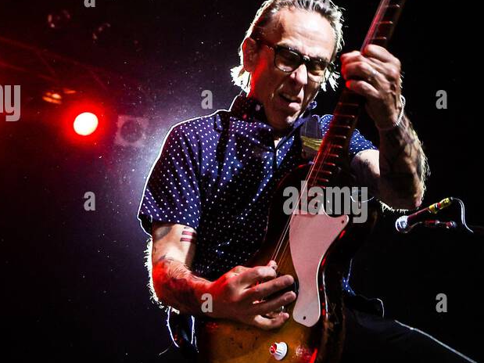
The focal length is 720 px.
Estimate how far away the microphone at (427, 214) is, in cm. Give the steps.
Edge pixels: (395, 229), (450, 197)
True span across the line of sight ≈ 22.5 cm
Span in pixels = √((450 - 395)² + (229 - 197)²) = 64 px
Depth = focal length × true span / span in pixels = 720 × 22.5 / 64 = 253.1 cm
